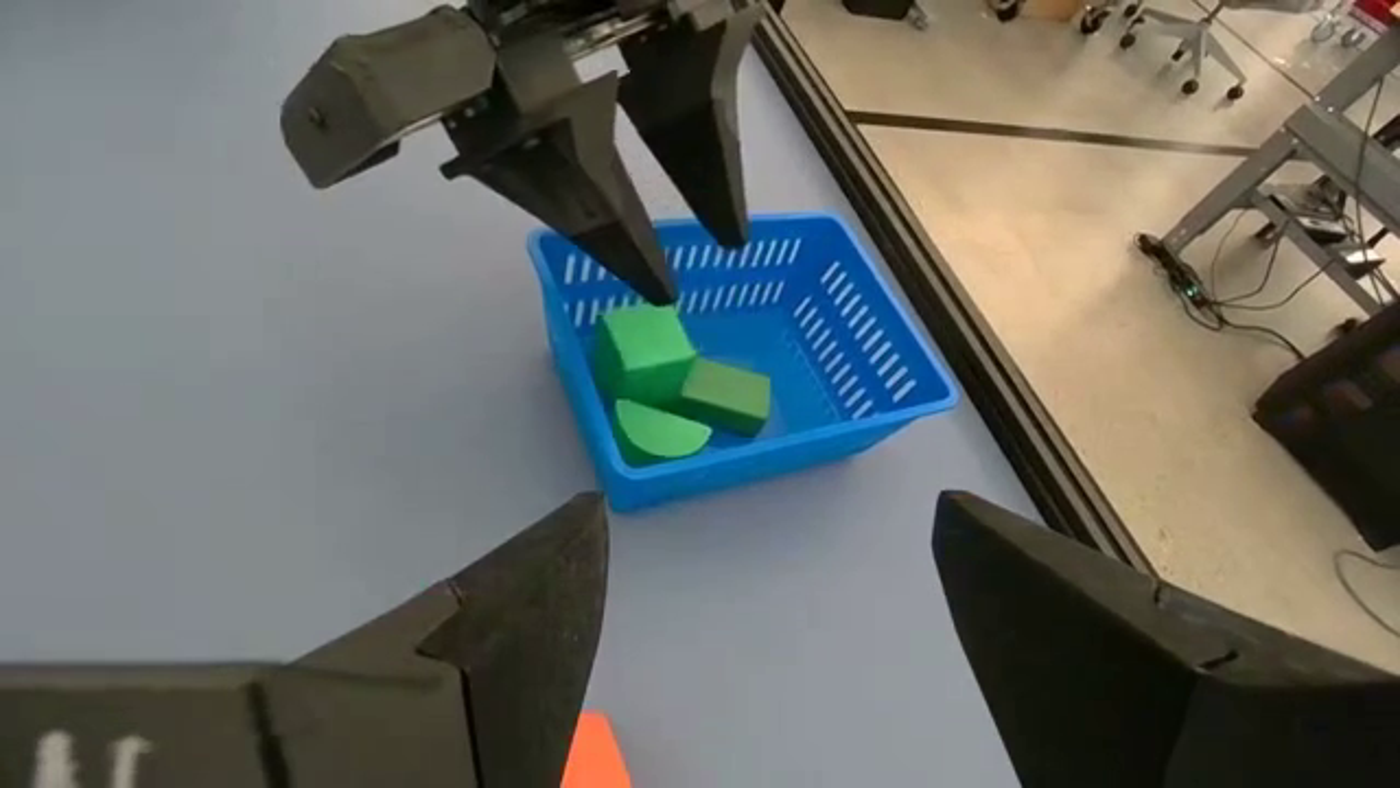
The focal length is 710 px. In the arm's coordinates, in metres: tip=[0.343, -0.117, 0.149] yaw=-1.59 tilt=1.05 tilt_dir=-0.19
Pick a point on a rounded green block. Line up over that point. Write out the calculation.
Rounded green block: at (659, 436)
Spot straight below the gripper: (610, 728)
Offset right in the picture ≈ 0.008 m
Offset up in the picture ≈ 0.097 m
Picture right, in the arm's axes = (cos(yaw), sin(yaw)) = (cos(-1.59), sin(-1.59)) = (-0.019, -1.000)
Picture up, in the arm's axes = (-sin(yaw), cos(yaw)) = (1.000, -0.019)
Move = offset right × picture right + offset up × picture up = 0.008 × (-0.019, -1.000) + 0.097 × (1.000, -0.019) = (0.097, -0.010) m
Goal = tip + move = (0.343, -0.117) + (0.097, -0.010) = (0.440, -0.127) m
Distance to move = √(0.097² + (-0.010)²) = 0.098 m
Lined up before the move (within 0.02 m)? 0.098 ≥ 0.02, so no
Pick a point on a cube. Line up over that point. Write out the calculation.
Cube: at (727, 392)
Spot straight below the gripper: (610, 728)
Offset right in the picture ≈ 0.040 m
Offset up in the picture ≈ 0.138 m
Picture right, in the arm's axes = (cos(yaw), sin(yaw)) = (cos(-1.59), sin(-1.59)) = (-0.019, -1.000)
Picture up, in the arm's axes = (-sin(yaw), cos(yaw)) = (1.000, -0.019)
Move = offset right × picture right + offset up × picture up = 0.040 × (-0.019, -1.000) + 0.138 × (1.000, -0.019) = (0.137, -0.043) m
Goal = tip + move = (0.343, -0.117) + (0.137, -0.043) = (0.480, -0.160) m
Distance to move = √(0.137² + (-0.043)²) = 0.144 m
Lined up before the move (within 0.02 m)? 0.144 ≥ 0.02, so no
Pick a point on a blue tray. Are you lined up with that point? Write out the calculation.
Blue tray: at (795, 316)
Spot straight below the gripper: (610, 728)
Offset right in the picture ≈ 0.077 m
Offset up in the picture ≈ 0.197 m
Picture right, in the arm's axes = (cos(yaw), sin(yaw)) = (cos(-1.59), sin(-1.59)) = (-0.019, -1.000)
Picture up, in the arm's axes = (-sin(yaw), cos(yaw)) = (1.000, -0.019)
Move = offset right × picture right + offset up × picture up = 0.077 × (-0.019, -1.000) + 0.197 × (1.000, -0.019) = (0.196, -0.081) m
Goal = tip + move = (0.343, -0.117) + (0.196, -0.081) = (0.539, -0.198) m
Distance to move = √(0.196² + (-0.081)²) = 0.212 m
Lined up (within 0.02 m)? 0.212 ≥ 0.02, so no
